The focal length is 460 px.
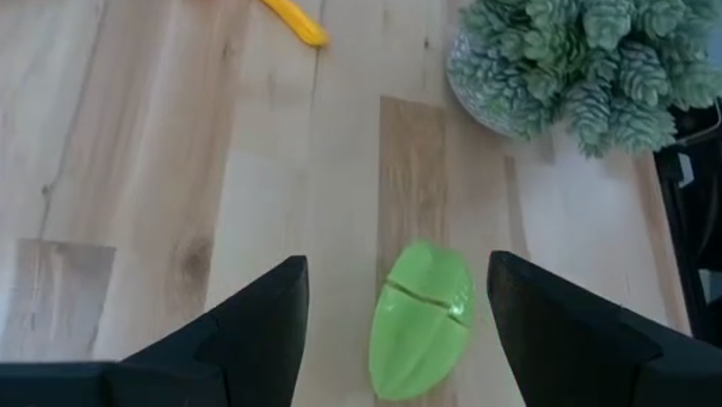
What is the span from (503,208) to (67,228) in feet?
0.807

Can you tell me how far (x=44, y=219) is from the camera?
0.677 ft

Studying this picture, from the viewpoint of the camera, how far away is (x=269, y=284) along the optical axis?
0.088 m

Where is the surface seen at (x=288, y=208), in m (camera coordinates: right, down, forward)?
(-0.040, 0.003, 0.248)

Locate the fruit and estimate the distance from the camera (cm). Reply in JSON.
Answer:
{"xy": [421, 319], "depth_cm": 21.3}

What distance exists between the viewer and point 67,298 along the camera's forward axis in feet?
0.657

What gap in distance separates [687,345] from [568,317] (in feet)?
0.051

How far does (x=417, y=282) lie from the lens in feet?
0.722

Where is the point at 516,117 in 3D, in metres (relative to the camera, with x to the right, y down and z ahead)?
(0.083, -0.046, 0.242)

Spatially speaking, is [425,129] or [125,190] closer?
[125,190]

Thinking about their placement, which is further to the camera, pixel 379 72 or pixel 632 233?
pixel 632 233

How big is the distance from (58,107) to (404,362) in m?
0.211

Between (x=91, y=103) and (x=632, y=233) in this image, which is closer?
(x=91, y=103)

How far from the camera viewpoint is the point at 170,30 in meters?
0.257

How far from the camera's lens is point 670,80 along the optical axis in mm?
211

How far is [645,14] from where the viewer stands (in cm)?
19.7

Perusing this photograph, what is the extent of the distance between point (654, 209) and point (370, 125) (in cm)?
22.9

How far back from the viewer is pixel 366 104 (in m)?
0.286
